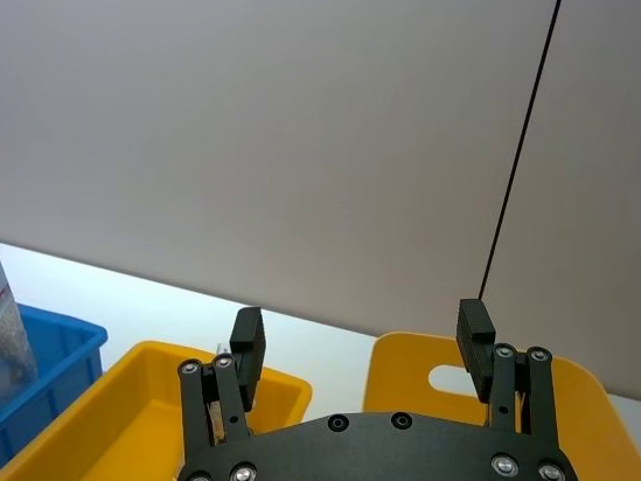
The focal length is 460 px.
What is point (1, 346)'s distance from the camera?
15.62 inches

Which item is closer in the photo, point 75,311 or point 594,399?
point 594,399

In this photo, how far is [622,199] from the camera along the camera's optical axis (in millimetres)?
436

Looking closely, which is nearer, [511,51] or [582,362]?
[511,51]

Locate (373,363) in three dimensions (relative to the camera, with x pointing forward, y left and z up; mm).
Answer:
(386, -45, -105)

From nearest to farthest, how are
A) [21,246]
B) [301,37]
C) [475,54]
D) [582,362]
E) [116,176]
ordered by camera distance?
1. [475,54]
2. [301,37]
3. [582,362]
4. [116,176]
5. [21,246]

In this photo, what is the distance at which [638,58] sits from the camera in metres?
0.388

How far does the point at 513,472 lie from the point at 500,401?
0.037 metres

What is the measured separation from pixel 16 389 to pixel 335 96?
16.27 inches

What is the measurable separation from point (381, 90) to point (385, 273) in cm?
21.9

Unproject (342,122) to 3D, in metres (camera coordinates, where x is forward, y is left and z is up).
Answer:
(0.499, -0.024, 0.128)

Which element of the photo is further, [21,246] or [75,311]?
[21,246]

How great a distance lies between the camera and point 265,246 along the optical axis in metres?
0.601

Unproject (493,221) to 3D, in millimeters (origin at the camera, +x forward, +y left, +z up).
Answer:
(497, -191, 21)

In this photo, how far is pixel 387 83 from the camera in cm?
46.5

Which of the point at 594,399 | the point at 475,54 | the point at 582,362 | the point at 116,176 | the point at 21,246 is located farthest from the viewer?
the point at 21,246

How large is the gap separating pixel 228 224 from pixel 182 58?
0.666 ft

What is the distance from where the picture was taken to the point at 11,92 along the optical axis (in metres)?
0.605

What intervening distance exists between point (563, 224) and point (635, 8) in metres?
0.204

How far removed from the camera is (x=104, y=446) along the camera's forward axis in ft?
1.342

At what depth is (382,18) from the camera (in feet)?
1.438

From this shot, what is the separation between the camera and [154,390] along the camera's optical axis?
0.462m

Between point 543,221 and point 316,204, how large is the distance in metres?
0.254
